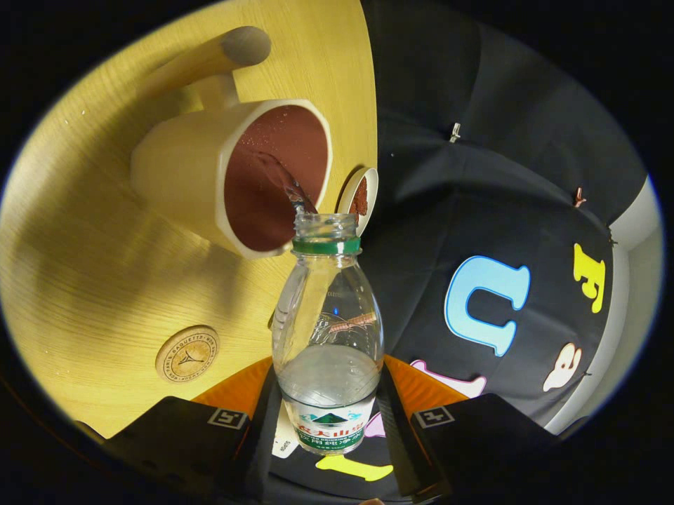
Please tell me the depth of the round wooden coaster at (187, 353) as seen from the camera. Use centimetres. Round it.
Its depth is about 18 centimetres.
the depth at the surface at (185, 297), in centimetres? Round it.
Roughly 17 centimetres.
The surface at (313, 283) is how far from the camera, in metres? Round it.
0.10 metres.
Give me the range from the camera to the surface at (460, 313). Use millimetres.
556 millimetres from the camera.
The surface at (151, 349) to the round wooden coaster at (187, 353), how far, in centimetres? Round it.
I get 5 centimetres.
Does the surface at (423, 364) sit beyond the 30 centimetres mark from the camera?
Yes.
